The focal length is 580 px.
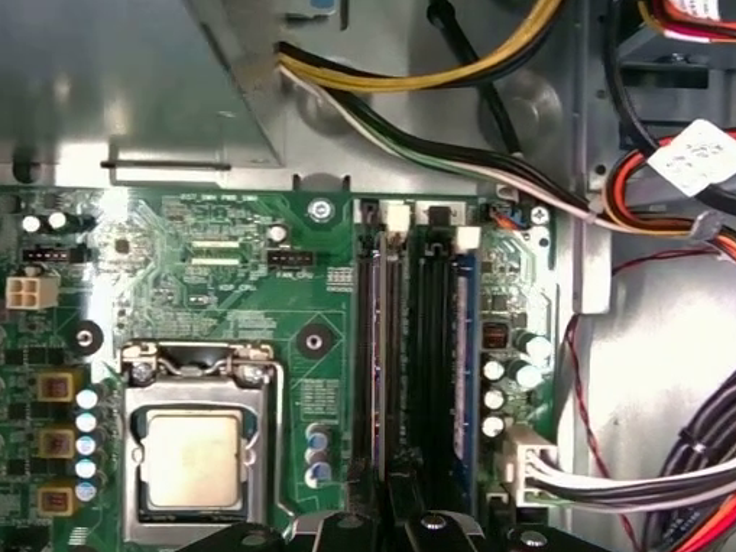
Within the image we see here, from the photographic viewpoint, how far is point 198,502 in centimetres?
18.4

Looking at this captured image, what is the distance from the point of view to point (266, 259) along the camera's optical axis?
7.25 inches

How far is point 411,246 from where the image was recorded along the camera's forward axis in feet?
0.605

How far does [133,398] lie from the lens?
18.2cm

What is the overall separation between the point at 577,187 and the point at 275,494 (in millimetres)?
147

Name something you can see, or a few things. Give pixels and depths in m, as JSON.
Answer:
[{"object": "processor socket", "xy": [191, 460], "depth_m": 0.183}]

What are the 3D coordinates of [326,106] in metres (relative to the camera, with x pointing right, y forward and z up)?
(-0.015, 0.197, 0.059)

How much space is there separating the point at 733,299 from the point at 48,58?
0.231 meters

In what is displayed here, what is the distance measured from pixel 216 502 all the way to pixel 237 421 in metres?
0.027

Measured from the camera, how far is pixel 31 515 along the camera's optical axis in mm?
186

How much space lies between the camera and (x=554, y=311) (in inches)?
7.75

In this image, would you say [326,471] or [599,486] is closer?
[599,486]

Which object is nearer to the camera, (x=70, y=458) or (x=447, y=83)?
(x=447, y=83)

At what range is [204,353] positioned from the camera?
0.612 feet

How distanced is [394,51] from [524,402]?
0.128 metres

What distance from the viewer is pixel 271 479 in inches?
7.42

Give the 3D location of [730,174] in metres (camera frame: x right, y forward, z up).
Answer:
(0.074, 0.119, 0.021)

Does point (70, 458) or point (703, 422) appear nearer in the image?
point (703, 422)
